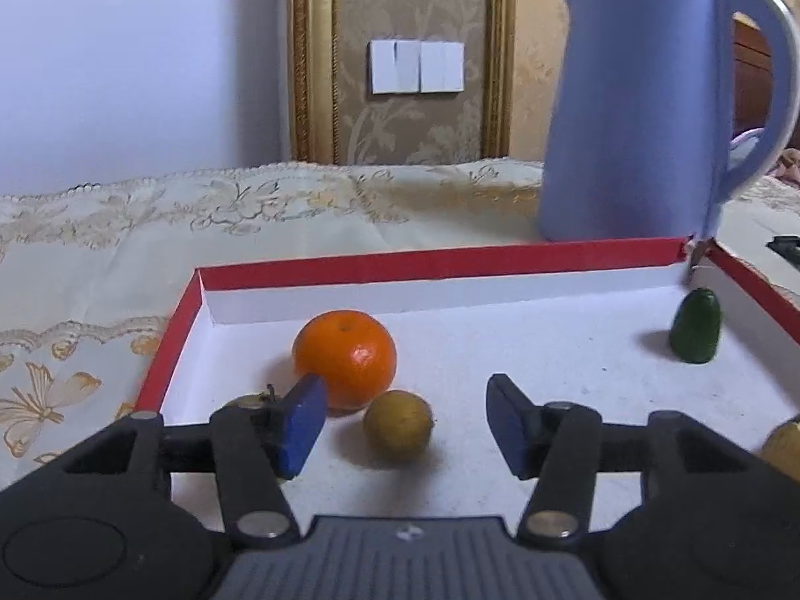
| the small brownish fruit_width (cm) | 2.5 |
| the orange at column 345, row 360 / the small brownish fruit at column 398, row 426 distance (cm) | 3.7 |
